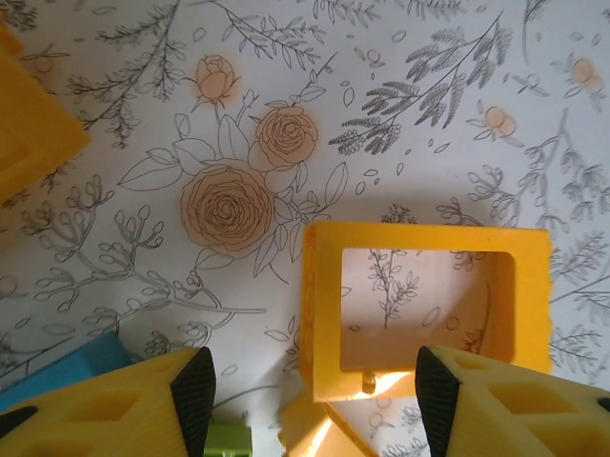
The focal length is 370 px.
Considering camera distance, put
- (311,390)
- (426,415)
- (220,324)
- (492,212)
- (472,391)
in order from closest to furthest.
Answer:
(472,391) → (426,415) → (311,390) → (220,324) → (492,212)

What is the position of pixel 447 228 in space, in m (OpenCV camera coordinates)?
(0.053, 0.000, 0.141)

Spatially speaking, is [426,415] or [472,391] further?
[426,415]

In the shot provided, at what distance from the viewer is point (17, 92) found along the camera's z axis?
10.6 centimetres

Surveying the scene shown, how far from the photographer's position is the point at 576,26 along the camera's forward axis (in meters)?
0.192

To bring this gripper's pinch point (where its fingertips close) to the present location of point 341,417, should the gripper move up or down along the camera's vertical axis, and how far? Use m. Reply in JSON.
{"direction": "down", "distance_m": 0.048}

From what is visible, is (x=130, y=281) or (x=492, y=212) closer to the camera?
(x=130, y=281)

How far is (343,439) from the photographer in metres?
0.131

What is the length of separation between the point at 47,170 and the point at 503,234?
0.168 metres

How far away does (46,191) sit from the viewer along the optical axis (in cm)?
14.7

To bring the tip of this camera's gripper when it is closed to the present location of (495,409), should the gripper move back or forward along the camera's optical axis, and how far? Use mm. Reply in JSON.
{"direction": "back", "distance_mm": 33}

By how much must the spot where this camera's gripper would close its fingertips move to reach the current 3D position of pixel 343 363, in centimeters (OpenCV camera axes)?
(1.4, 2.5, 7.1)

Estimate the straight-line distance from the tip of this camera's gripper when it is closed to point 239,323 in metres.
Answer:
0.071

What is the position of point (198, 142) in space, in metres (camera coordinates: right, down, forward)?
(-0.047, -0.037, 0.157)

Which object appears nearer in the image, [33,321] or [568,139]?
[33,321]

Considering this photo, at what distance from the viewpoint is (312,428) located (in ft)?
0.426

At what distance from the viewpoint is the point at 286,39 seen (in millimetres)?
166

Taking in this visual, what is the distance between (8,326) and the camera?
14.3cm

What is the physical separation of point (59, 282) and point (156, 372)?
98mm

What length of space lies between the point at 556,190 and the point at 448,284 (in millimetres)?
76

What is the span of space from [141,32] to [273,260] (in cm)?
11.1

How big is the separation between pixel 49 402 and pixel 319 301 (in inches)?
3.28

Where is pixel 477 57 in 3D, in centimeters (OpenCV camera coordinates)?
(8.3, -8.5, 18.1)

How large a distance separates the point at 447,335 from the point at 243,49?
0.160m

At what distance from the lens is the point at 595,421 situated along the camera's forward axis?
57 mm

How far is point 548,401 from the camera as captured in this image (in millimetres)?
66

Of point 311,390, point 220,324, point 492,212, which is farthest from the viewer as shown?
point 492,212
